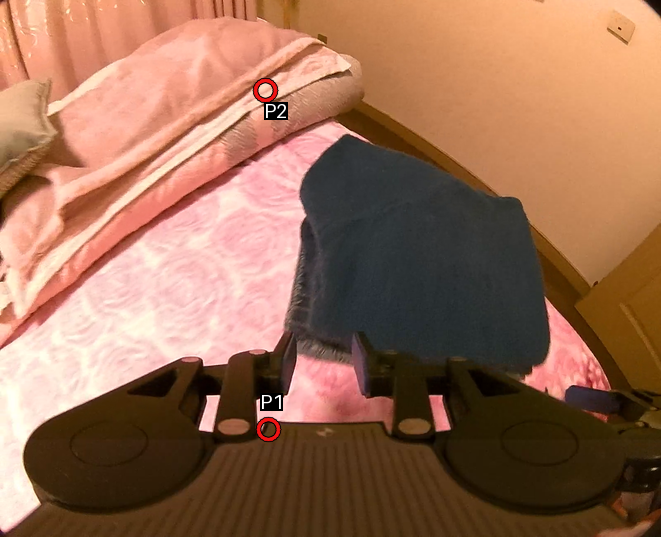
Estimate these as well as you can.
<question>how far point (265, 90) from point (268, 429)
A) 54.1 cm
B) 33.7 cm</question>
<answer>A) 54.1 cm</answer>
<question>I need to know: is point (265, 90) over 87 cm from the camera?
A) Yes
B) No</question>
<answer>B) No</answer>
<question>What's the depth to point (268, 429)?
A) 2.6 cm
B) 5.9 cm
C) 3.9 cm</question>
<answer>B) 5.9 cm</answer>
